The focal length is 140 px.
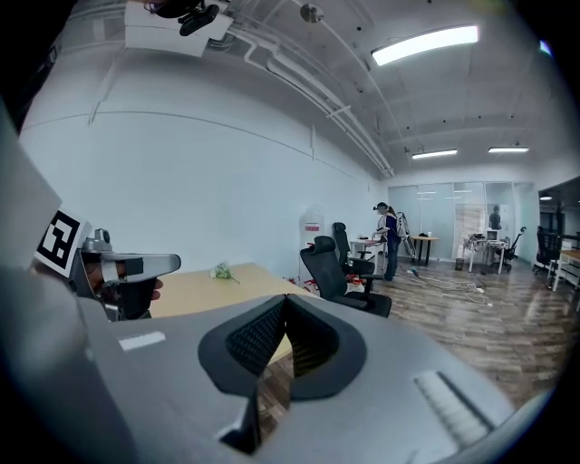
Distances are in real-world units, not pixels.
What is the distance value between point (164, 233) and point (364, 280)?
2.15 m

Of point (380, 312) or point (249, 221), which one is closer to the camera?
point (380, 312)

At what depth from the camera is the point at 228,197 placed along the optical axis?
1240 mm

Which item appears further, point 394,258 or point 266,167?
point 394,258

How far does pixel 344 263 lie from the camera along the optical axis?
86.38 inches

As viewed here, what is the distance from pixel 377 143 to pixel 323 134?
214.5cm

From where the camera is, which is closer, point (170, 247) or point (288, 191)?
point (170, 247)

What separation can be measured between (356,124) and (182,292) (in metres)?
3.01

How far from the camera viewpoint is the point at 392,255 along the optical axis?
2.33 meters

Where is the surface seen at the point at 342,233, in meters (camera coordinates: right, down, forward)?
(0.997, 0.062, 2.363)

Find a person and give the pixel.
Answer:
(389, 230)

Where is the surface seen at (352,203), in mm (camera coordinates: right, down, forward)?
(1460, -583, 2818)

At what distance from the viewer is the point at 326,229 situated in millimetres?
2231

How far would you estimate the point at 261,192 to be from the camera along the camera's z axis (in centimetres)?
145.9

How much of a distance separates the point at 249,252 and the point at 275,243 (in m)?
0.33

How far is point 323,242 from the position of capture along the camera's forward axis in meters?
1.35

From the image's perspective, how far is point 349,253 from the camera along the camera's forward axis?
7.349 feet

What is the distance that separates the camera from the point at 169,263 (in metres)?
0.16
